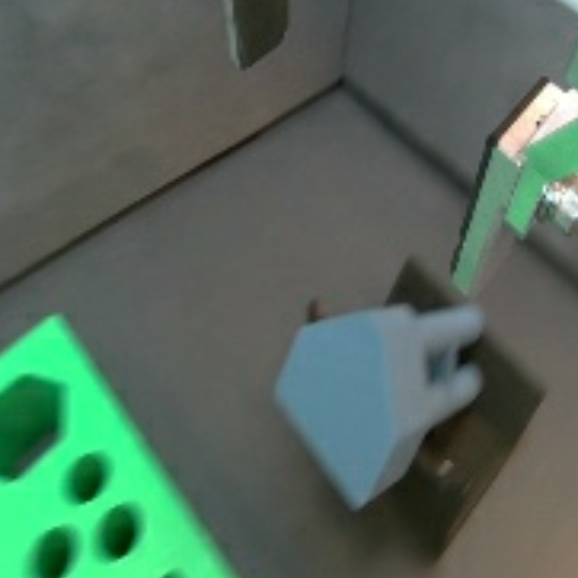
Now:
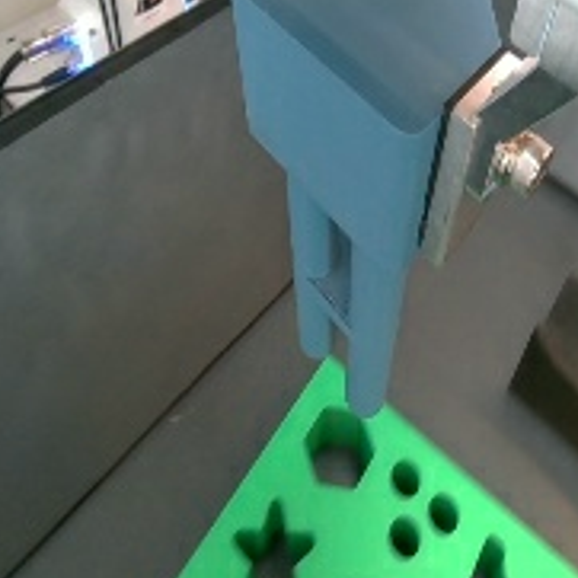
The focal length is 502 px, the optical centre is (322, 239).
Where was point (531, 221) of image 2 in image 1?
[398, 203]
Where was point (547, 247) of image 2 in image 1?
[410, 233]
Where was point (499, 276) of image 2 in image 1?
[339, 259]
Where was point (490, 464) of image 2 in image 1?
[254, 483]
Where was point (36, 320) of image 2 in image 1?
out of view
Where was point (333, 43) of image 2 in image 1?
out of view
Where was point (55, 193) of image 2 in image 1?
out of view
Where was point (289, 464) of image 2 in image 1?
out of view
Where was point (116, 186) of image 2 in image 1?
out of view
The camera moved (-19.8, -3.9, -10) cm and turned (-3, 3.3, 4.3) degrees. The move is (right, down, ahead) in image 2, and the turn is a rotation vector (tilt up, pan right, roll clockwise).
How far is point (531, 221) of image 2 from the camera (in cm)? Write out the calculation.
Match in image 1: (398, 203)
Lens distortion: small, but non-square pixels can throw off triangulation
Depth ≈ 57.1 cm
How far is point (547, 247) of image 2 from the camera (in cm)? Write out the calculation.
Match in image 1: (410, 233)
Lens distortion: small
Corrected for the turn = (410, 233) rotated by (3, -3.3, -4.3) degrees = (379, 201)
Shift in x = 379 - 547 = -168 px
Pixels from centre = 379 - 322 = 57 px
Depth = (focal length · move right - pixels from centre · move ahead) / shift = (502 · (-19.8) - 57 · (-10)) / (-168) = (-9939.6 - (-570)) / (-168) = -9369.6 / (-168) = 55.8 cm
